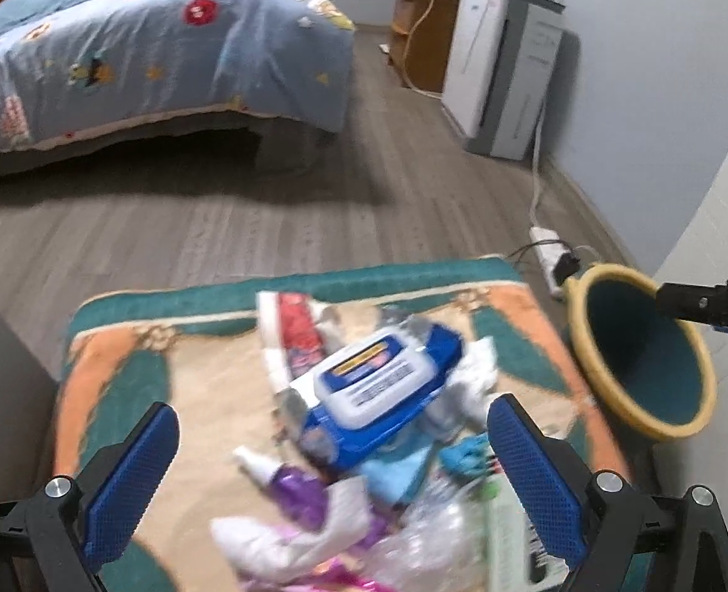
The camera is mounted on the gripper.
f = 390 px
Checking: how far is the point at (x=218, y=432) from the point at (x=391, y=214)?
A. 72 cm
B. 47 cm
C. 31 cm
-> A
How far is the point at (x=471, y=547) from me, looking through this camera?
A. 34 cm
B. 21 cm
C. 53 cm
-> B
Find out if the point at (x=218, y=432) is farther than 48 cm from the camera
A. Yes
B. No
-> B
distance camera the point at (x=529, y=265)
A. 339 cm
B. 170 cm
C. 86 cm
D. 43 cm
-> C
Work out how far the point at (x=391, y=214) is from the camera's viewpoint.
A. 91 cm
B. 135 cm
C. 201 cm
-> A
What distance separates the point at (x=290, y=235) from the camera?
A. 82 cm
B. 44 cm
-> A
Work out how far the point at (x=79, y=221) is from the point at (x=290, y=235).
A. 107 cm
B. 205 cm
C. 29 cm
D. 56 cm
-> D
